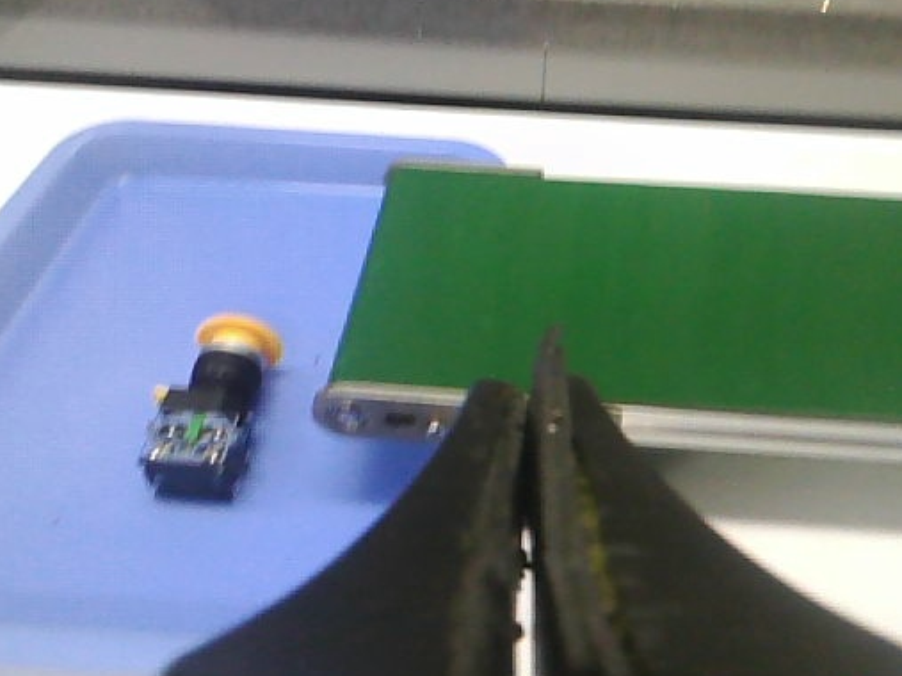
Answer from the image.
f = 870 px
gripper has to go right for the blue tray at (x=148, y=228)?
(1) No
(2) Yes
(1) No
Along the gripper's pointing direction, how far is the fingertip plane from the blue tray at (x=148, y=228)?
(1) 14.6 in
(2) 7.1 in
(1) 14.6 in
